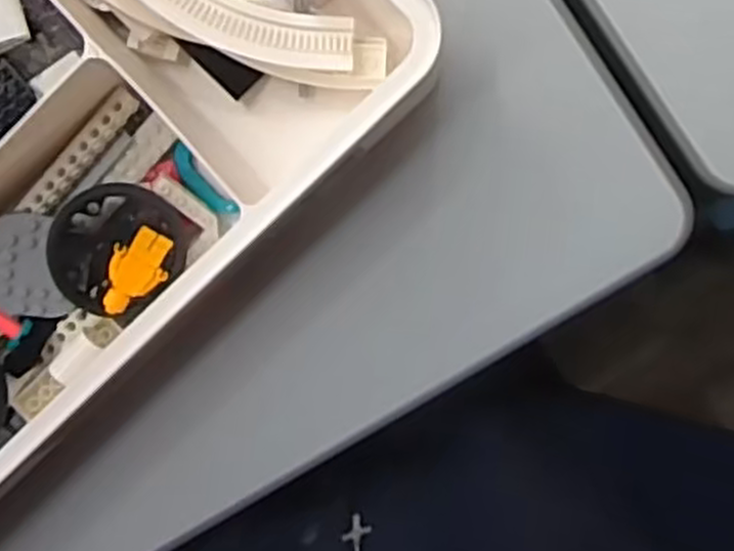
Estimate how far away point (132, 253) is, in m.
0.353
